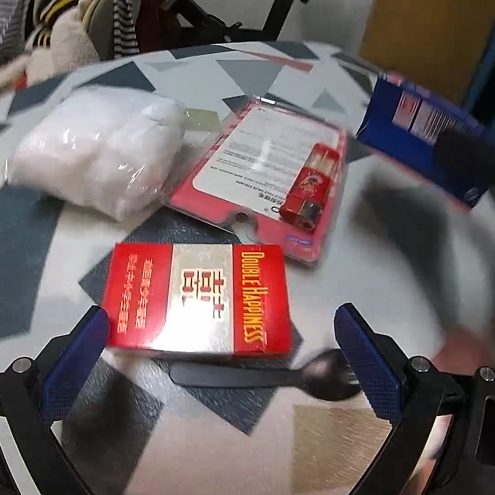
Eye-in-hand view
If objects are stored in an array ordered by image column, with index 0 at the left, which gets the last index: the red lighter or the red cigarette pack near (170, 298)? the red lighter
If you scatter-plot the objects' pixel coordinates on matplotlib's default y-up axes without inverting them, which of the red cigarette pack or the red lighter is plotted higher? the red cigarette pack
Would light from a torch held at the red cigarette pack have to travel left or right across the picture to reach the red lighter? right
